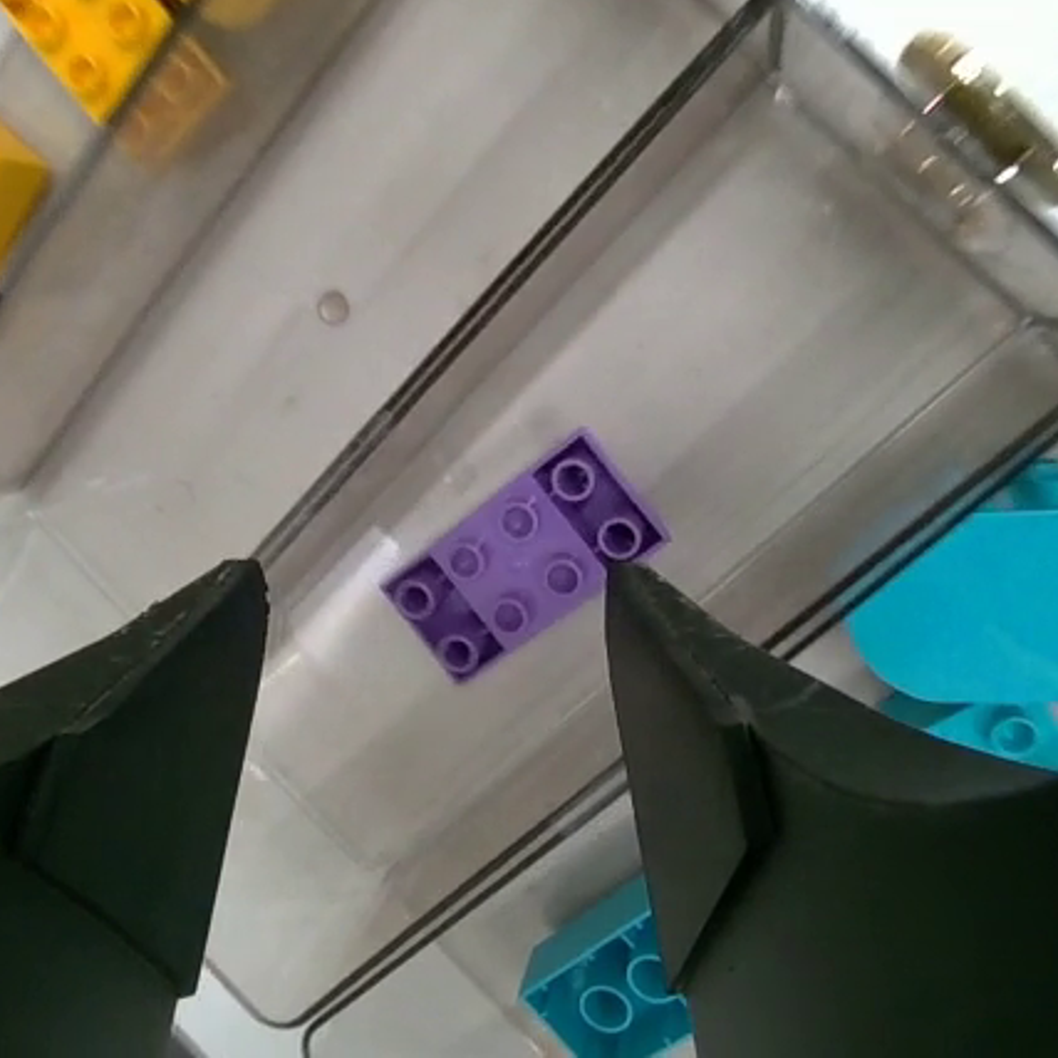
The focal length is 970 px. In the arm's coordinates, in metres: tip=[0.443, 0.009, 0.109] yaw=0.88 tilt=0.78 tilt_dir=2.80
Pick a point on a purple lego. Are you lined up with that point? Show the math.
Purple lego: pixel (526, 556)
Going straight down, the gripper lands at: (543, 497)
Error right in the picture ≈ -0.004 m
Error up in the picture ≈ -0.014 m
Picture right, in the arm's axes = (cos(yaw), sin(yaw)) = (cos(0.88), sin(0.88)) = (0.637, 0.771)
Picture up, in the arm's axes = (-sin(yaw), cos(yaw)) = (-0.771, 0.637)
Move = error right · picture right + error up · picture up = -0.004 · (0.637, 0.771) + (-0.014) · (-0.771, 0.637) = (0.008, -0.012) m
Goal = tip + move = (0.443, 0.009) + (0.008, -0.012) = (0.451, -0.003) m
Length of the move = √(0.008² + (-0.012)²) = 0.014 m
Lined up (within 0.02 m)? 0.014 < 0.02, so yes
